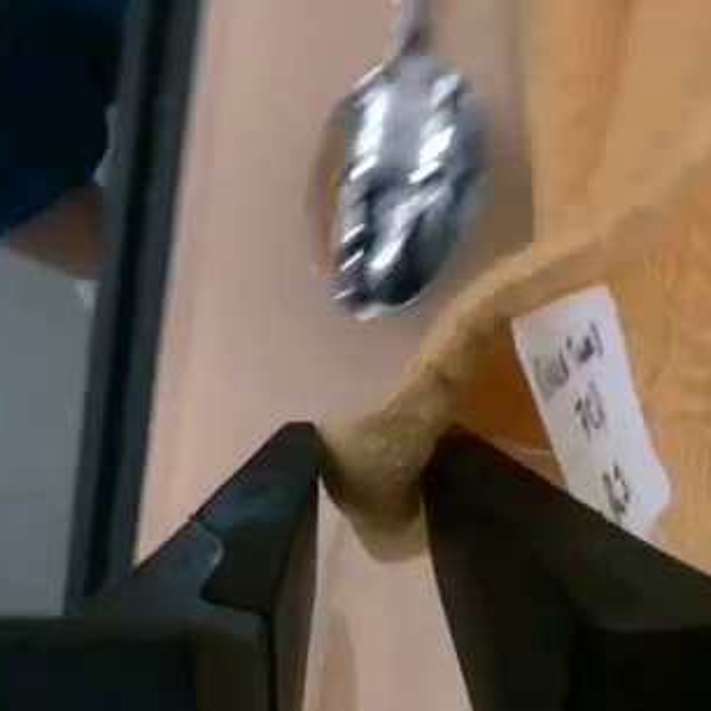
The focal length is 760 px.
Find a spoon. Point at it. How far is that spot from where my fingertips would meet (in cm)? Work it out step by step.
Where the fingertips would meet: at (376, 456), depth ≈ 10.9 cm
Spoon: at (404, 164), depth ≈ 14.5 cm
Forward = object depth − fingertip depth = 14.5 − 10.9 = 3.6 cm
Right of the fingertips ≈ 0.9 cm
Down from the fingertips ≈ -5.0 cm
Total distance = √(forward² + right² + down²) = √(3.6² + 0.9² + (-5.0)²) = 6.2 cm
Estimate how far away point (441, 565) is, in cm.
9.8
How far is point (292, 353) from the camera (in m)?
0.173
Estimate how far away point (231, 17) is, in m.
0.164
